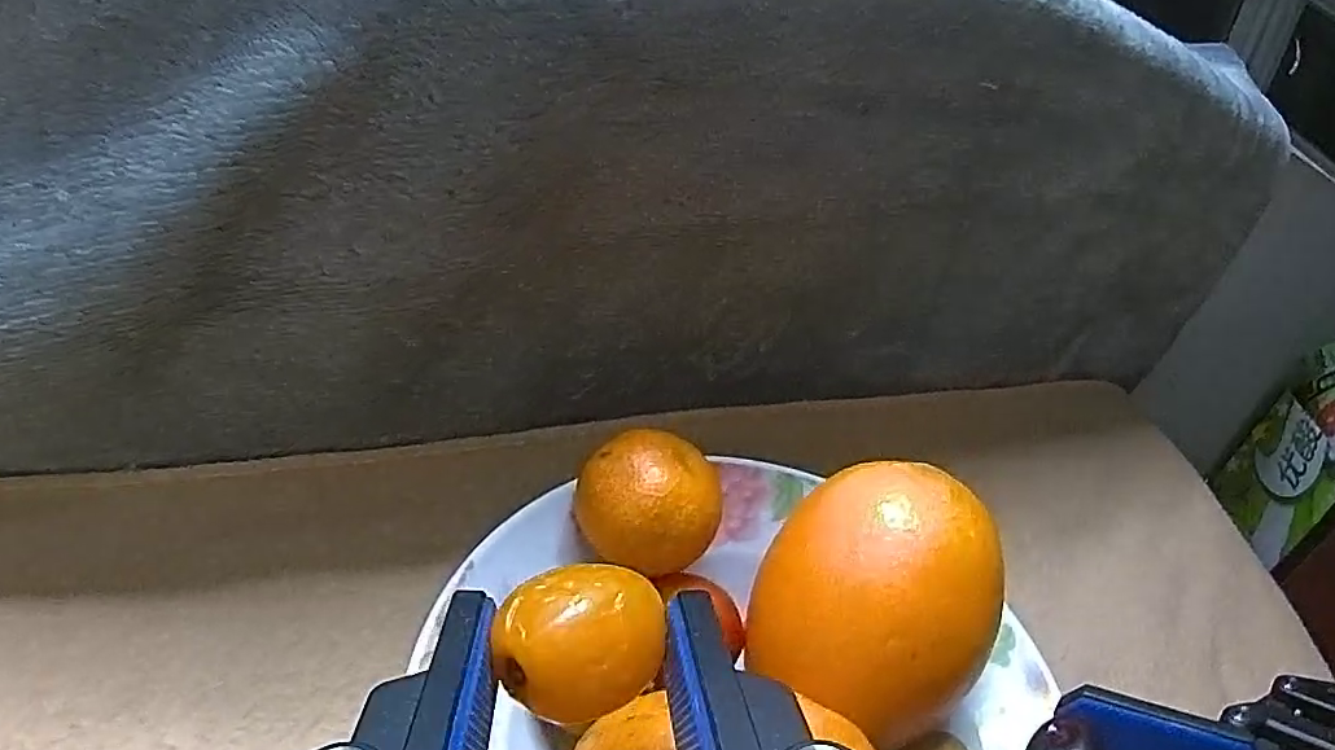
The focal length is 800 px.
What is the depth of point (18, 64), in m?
0.116
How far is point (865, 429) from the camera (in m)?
0.278
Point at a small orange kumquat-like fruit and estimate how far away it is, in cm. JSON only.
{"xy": [580, 641], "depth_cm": 10.9}
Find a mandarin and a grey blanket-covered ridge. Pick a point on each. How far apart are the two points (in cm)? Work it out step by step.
Mandarin: at (647, 499), depth ~ 18.3 cm
Grey blanket-covered ridge: at (340, 108), depth ~ 14.1 cm
Offset in the image plane ~ 10.0 cm
Depth offset = 18.3 - 14.1 = 4.2 cm
Distance = sqrt(offset in the image plane**2 + depth offset**2) = sqrt(10.0**2 + 4.2**2) = 10.8 cm
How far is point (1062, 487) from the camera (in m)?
0.294
